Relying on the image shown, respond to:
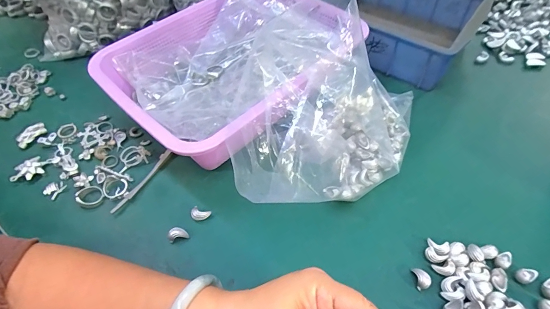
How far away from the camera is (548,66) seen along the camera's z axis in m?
0.478

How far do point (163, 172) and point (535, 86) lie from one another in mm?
514

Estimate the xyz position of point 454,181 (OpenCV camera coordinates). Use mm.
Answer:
(199, 30, 367)

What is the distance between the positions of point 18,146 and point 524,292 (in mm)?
572

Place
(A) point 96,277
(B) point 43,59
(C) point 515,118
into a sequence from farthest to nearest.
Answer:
(B) point 43,59 → (C) point 515,118 → (A) point 96,277

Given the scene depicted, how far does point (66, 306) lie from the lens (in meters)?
0.230

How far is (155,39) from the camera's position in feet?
1.427

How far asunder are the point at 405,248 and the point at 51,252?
316 millimetres

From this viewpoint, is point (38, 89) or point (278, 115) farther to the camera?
point (38, 89)

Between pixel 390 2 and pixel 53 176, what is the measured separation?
57.1 centimetres

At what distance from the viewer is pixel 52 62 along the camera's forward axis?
520 mm

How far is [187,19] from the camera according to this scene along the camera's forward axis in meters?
0.457

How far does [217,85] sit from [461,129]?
1.020ft

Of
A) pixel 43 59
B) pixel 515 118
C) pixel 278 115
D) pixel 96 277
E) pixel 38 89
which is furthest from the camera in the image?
pixel 43 59

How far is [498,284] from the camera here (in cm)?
29.3

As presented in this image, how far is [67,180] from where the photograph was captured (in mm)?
380

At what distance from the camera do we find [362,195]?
0.359 meters

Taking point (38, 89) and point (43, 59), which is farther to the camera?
point (43, 59)

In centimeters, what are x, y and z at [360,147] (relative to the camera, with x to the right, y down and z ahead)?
(9.8, -0.8, 37.7)

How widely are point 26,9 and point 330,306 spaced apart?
2.331 feet

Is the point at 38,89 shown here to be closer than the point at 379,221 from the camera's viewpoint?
No

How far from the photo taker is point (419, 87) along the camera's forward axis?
1.511 ft

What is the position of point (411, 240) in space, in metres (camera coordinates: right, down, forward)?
(0.136, 0.087, 0.330)
